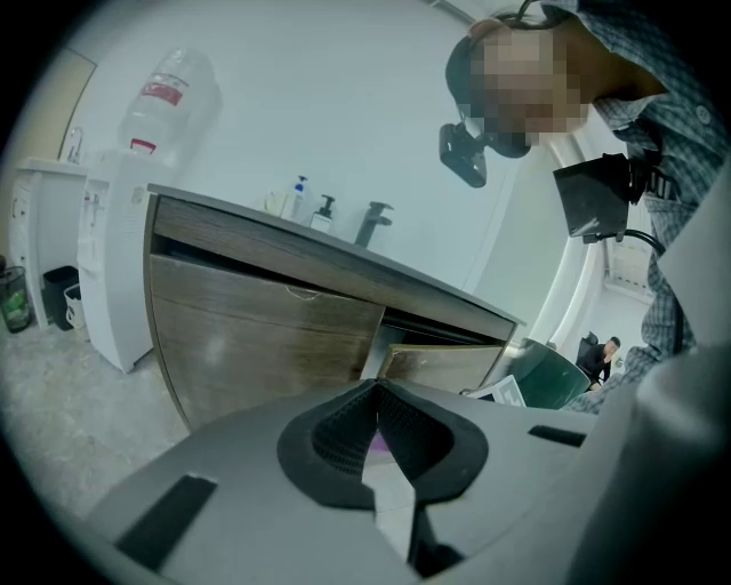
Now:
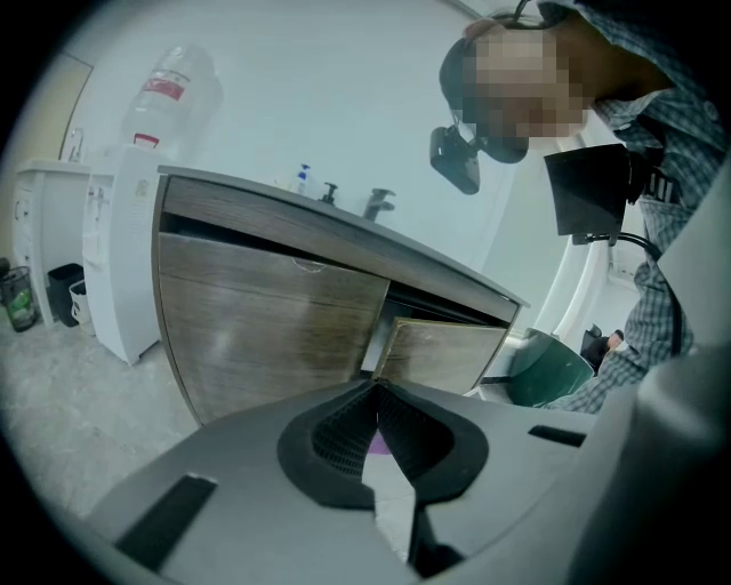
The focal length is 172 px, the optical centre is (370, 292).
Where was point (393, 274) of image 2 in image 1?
[388, 301]
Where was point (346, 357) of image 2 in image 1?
[341, 380]
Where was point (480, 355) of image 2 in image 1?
[476, 374]
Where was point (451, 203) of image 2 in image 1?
[449, 216]
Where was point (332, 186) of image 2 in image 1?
[330, 199]
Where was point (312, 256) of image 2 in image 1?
[305, 284]
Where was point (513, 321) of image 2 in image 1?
[509, 339]
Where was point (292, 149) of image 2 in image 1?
[290, 159]
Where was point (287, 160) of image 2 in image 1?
[284, 171]
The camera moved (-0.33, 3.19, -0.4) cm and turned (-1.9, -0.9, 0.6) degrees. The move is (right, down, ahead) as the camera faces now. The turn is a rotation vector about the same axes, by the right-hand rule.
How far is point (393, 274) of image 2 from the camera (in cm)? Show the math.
Same point in image 1: (388, 301)
Lens distortion: small
Corrected for the turn = (388, 301) rotated by (1.9, 0.9, -0.6) degrees = (391, 295)
Disparity in y = 295 - 274 = 21 px
Pixels from centre = 295 - 292 = 3 px
Depth = (focal length * move down - pixels from centre * move ahead) / disparity = (172 * 3.19 - 3 * (-0.4)) / 21 = (548.68 - (-1.2)) / 21 = 549.88 / 21 = 26.2 cm
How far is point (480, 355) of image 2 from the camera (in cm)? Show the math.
Same point in image 1: (476, 374)
Lens distortion: too large to triangulate
Depth by eye ≈ 38.2 cm
